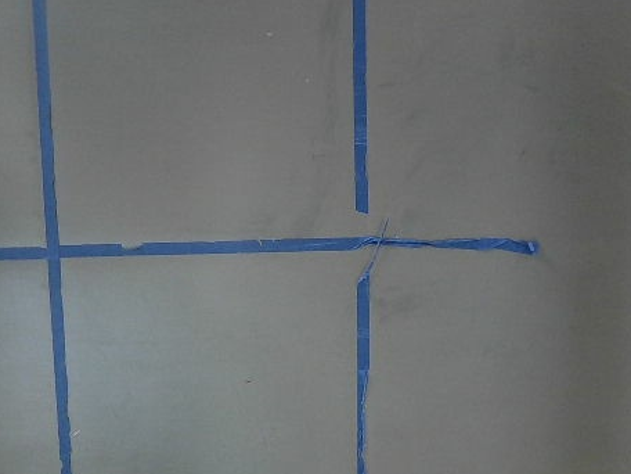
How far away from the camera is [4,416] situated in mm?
506

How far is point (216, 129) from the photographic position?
497 millimetres

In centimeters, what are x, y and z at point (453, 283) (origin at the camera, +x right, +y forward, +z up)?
(10.8, 51.0, -3.7)

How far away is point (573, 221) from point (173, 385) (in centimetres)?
34.1

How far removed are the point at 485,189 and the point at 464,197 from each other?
0.02 meters

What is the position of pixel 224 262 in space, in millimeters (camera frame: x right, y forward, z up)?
(-72, 504, -20)

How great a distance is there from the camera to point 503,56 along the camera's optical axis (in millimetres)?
500

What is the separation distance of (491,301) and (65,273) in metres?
0.34

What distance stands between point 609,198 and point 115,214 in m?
0.38

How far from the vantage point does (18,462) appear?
1.669 feet

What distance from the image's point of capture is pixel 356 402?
0.51 m

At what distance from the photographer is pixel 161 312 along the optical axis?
50.5 centimetres

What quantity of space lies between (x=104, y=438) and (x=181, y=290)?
140 millimetres

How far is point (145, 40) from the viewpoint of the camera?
49.2 cm

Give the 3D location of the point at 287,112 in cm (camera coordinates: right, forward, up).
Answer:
(-2.2, 49.8, 9.5)

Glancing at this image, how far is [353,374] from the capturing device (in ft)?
1.68

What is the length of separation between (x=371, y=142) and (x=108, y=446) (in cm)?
32.4

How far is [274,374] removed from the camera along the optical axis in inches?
20.11
